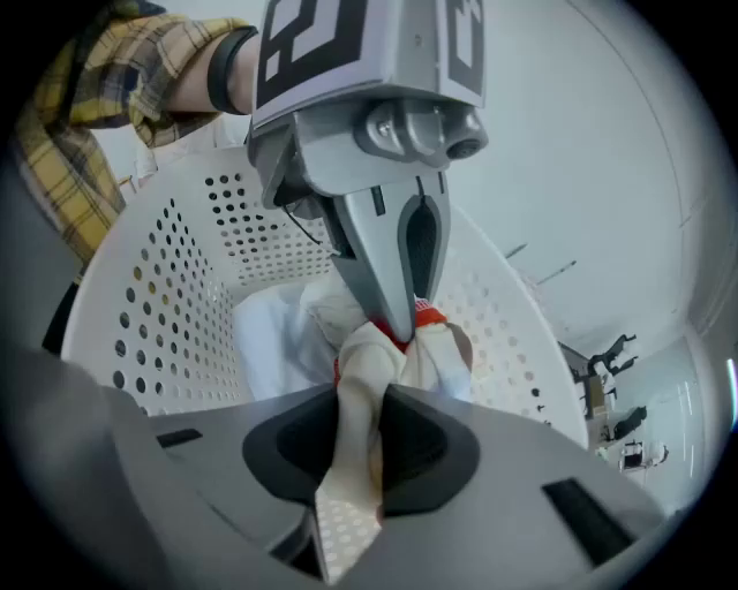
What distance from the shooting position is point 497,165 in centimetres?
71.4

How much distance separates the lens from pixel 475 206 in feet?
3.09

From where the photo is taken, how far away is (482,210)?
3.091 feet

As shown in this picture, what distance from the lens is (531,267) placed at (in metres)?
1.09

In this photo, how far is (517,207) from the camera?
2.765 ft

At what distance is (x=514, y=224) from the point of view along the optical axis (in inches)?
36.28

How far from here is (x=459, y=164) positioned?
0.79 meters

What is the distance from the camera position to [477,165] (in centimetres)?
75.6
